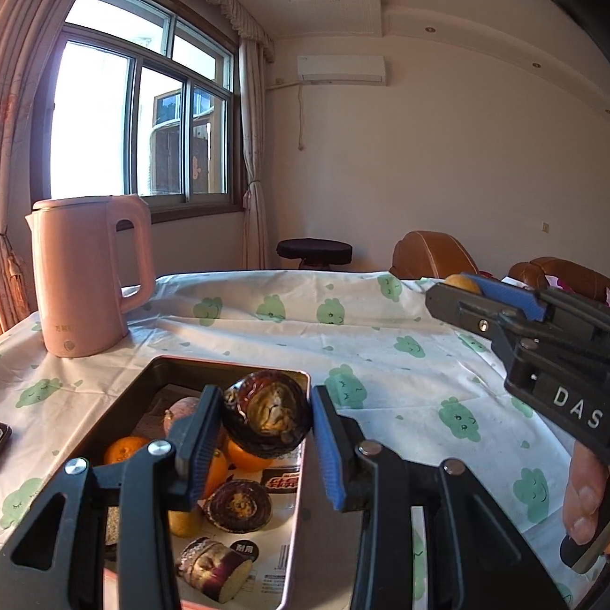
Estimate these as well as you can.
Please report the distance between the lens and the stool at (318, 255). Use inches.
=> 80.2
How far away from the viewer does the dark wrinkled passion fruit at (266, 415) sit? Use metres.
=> 0.102
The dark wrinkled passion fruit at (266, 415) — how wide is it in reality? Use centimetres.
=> 3.4
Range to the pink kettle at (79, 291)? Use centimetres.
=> 31.6
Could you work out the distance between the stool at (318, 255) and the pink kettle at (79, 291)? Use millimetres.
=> 1886
